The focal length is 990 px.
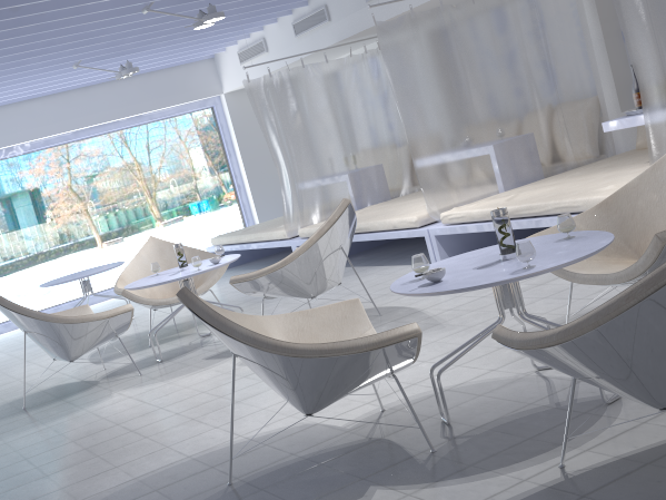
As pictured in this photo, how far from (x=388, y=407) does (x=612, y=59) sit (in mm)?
5026

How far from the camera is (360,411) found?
4.18 m

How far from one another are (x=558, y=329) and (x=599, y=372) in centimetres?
16

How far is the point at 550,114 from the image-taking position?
7969 millimetres

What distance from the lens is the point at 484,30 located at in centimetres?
769

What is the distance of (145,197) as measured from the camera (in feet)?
43.8

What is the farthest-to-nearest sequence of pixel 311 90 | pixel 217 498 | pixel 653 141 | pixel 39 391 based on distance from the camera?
pixel 311 90 → pixel 39 391 → pixel 653 141 → pixel 217 498

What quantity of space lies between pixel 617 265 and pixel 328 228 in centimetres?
202

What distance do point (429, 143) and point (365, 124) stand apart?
93.7 inches

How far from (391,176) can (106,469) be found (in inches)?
239

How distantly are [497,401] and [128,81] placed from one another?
8.58 meters

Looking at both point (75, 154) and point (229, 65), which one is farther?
point (75, 154)

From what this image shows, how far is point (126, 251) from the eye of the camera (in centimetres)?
1320

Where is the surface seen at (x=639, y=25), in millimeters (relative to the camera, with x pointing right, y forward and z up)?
(1609, 5387, 1185)

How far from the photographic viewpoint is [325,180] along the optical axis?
374 inches

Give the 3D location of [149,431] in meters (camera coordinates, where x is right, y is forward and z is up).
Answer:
(-0.89, 4.74, -0.88)

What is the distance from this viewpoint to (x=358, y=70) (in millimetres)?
9716

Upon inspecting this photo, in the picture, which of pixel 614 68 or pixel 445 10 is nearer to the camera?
pixel 445 10

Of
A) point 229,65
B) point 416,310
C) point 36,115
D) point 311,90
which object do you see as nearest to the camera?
point 416,310

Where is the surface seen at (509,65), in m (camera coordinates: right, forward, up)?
(1.36, 7.80, 1.43)

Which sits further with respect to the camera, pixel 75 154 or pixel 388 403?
pixel 75 154

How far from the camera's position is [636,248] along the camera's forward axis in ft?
14.9

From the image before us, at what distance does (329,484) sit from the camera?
3386 millimetres
